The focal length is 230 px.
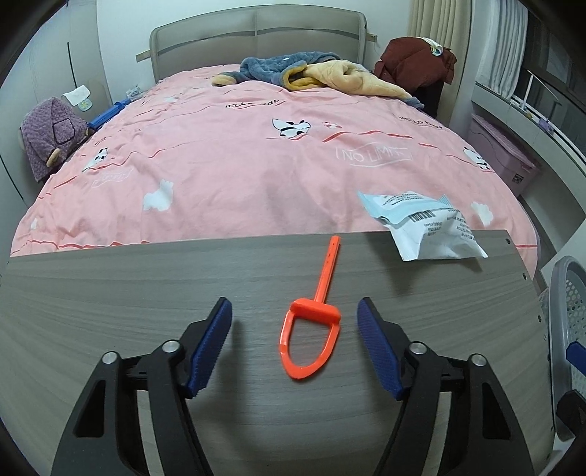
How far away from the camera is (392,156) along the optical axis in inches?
13.12

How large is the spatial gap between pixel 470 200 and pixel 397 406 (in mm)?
395

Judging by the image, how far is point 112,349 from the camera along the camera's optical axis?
10.9 centimetres

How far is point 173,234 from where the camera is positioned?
26.6 centimetres

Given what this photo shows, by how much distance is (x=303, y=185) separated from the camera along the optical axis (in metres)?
0.313

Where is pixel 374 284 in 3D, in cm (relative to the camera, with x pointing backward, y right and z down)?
(-14.4, 5.4, 2.3)

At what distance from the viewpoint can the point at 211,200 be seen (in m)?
0.279

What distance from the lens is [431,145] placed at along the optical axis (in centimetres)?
37.8

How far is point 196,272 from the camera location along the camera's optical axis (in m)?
0.148

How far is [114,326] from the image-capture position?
118mm

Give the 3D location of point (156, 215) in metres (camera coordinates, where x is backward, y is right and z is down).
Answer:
(-0.280, -0.199, -0.050)

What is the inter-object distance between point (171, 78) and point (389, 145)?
5.704ft

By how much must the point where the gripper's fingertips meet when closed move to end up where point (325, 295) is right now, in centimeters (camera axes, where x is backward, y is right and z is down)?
(-0.5, 1.9, -0.7)

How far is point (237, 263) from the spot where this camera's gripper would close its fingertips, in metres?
0.052

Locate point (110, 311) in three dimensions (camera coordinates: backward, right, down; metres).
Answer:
(-0.125, -0.140, 0.046)

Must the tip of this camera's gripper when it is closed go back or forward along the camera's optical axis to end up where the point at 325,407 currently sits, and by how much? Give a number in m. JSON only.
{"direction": "back", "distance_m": 0.030}

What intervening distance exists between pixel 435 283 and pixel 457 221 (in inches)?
2.09

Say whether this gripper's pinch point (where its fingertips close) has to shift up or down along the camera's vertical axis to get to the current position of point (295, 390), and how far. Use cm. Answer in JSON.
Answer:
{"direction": "down", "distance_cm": 4.1}

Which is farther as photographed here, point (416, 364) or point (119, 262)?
point (119, 262)

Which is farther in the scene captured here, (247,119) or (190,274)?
(247,119)

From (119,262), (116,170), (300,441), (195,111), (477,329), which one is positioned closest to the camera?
(300,441)

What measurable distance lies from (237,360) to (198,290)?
0.177 feet

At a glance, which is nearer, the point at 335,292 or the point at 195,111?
the point at 335,292

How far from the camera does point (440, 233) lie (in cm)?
13.8

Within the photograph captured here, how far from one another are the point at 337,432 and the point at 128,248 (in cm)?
20.8

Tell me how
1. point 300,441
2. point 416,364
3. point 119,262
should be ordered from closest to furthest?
point 416,364 < point 300,441 < point 119,262

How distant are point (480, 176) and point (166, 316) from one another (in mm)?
634
